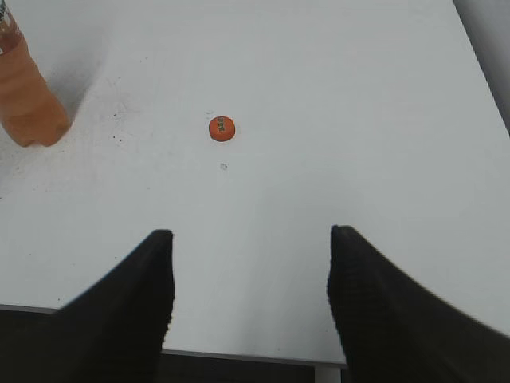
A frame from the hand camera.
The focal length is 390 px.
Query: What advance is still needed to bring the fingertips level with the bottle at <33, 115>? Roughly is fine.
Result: 12 inches
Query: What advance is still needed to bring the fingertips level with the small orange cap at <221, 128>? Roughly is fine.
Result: 13 inches
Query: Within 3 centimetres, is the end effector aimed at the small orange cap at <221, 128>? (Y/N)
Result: N
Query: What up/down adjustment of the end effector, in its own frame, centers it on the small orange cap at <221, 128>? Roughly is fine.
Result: Down 2 inches
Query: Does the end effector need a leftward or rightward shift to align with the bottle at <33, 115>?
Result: Left
